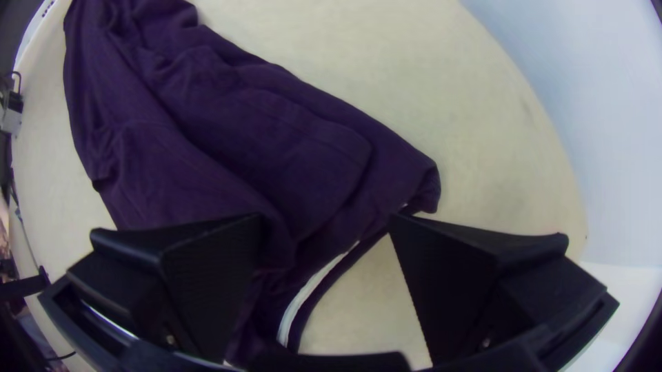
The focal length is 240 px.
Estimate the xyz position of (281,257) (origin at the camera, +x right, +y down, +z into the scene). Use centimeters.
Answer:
(-2.6, 5.2, 11.5)

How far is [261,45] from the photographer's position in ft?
0.597

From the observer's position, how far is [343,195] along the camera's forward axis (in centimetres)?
13.3

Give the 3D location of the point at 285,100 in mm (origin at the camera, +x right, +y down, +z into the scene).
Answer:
(-30, -37, 148)

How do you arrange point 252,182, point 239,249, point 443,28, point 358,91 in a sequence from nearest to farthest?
point 239,249, point 252,182, point 358,91, point 443,28

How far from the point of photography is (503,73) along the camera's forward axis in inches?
8.26

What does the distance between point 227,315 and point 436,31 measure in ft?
0.916

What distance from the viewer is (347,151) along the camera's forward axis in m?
0.139

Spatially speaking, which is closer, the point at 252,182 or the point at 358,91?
the point at 252,182

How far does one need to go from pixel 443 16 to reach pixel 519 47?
0.480 feet

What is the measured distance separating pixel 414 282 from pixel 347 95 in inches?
5.66

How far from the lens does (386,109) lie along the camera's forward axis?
186mm

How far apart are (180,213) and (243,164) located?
0.158 ft

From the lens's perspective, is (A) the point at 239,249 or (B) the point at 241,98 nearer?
(A) the point at 239,249

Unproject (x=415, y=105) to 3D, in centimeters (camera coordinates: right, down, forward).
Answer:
(7.1, -4.4, 19.0)

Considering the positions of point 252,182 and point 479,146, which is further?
point 479,146

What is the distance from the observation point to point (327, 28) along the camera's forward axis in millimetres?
190

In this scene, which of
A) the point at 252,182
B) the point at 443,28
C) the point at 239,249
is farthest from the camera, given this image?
the point at 443,28

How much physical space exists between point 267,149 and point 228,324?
98 millimetres

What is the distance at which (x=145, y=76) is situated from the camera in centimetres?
13.3

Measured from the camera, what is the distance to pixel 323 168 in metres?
0.136

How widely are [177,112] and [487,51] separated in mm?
311

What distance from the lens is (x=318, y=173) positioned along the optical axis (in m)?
0.135
